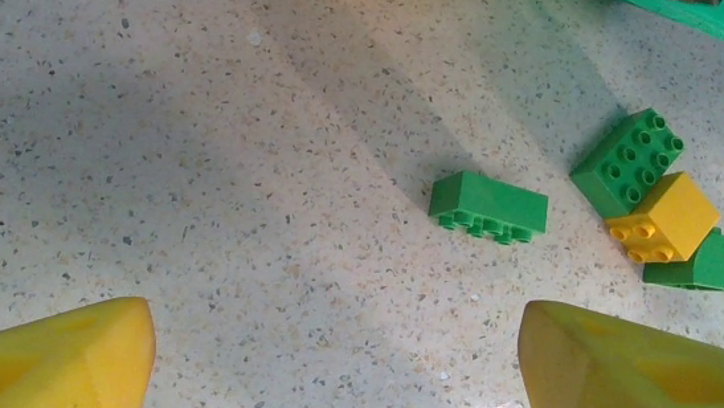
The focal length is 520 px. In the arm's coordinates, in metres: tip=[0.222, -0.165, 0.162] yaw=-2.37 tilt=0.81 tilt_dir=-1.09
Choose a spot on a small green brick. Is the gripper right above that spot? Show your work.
Small green brick: at (712, 268)
Going straight down, the gripper lands at: (239, 307)
Offset right in the picture: about 0.242 m
Offset up in the picture: about 0.020 m
Picture right, in the arm's axes = (cos(yaw), sin(yaw)) = (cos(-2.37), sin(-2.37)) = (-0.717, -0.697)
Picture up, in the arm's axes = (-sin(yaw), cos(yaw)) = (0.697, -0.717)
Move = offset right * picture right + offset up * picture up = 0.242 * (-0.717, -0.697) + 0.020 * (0.697, -0.717) = (-0.160, -0.183) m
New position = tip + move = (0.222, -0.165) + (-0.160, -0.183) = (0.062, -0.348) m
Length of the move = sqrt((-0.160)^2 + (-0.183)^2) = 0.243 m
Lined up (within 0.02 m)? 0.243 >= 0.02, so no
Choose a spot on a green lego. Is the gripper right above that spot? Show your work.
Green lego: at (470, 202)
Going straight down, the gripper lands at: (239, 307)
Offset right in the picture: about 0.101 m
Offset up in the picture: about 0.048 m
Picture right, in the arm's axes = (cos(yaw), sin(yaw)) = (cos(-2.37), sin(-2.37)) = (-0.717, -0.697)
Picture up, in the arm's axes = (-sin(yaw), cos(yaw)) = (0.697, -0.717)
Move = offset right * picture right + offset up * picture up = 0.101 * (-0.717, -0.697) + 0.048 * (0.697, -0.717) = (-0.039, -0.105) m
New position = tip + move = (0.222, -0.165) + (-0.039, -0.105) = (0.183, -0.270) m
Length of the move = sqrt((-0.039)^2 + (-0.105)^2) = 0.112 m
Lined up (within 0.02 m)? 0.112 >= 0.02, so no
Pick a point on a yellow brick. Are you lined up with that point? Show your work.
Yellow brick: at (665, 231)
Going straight down, the gripper lands at: (239, 307)
Offset right in the picture: about 0.213 m
Offset up in the picture: about 0.038 m
Picture right, in the arm's axes = (cos(yaw), sin(yaw)) = (cos(-2.37), sin(-2.37)) = (-0.717, -0.697)
Picture up, in the arm's axes = (-sin(yaw), cos(yaw)) = (0.697, -0.717)
Move = offset right * picture right + offset up * picture up = 0.213 * (-0.717, -0.697) + 0.038 * (0.697, -0.717) = (-0.126, -0.176) m
New position = tip + move = (0.222, -0.165) + (-0.126, -0.176) = (0.096, -0.341) m
Length of the move = sqrt((-0.126)^2 + (-0.176)^2) = 0.216 m
Lined up (within 0.02 m)? 0.216 >= 0.02, so no
